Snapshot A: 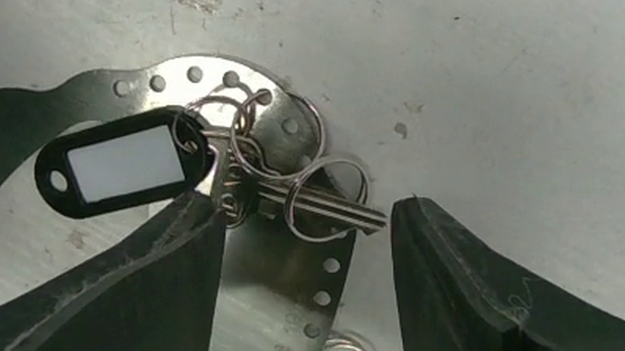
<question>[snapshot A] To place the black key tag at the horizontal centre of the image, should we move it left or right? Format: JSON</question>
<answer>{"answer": "right"}</answer>
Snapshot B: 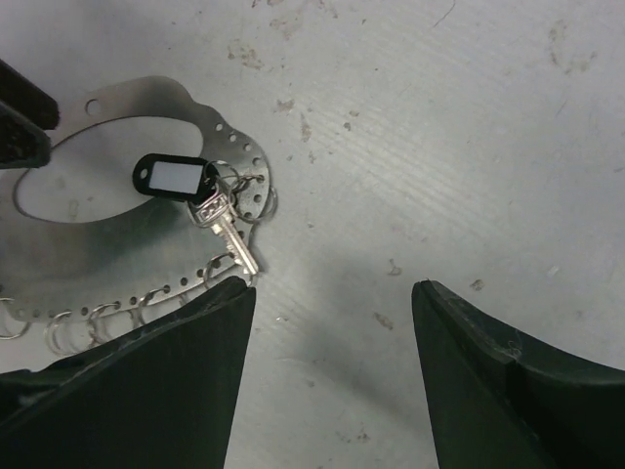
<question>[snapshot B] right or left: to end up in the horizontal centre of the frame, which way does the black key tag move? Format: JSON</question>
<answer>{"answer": "right"}</answer>
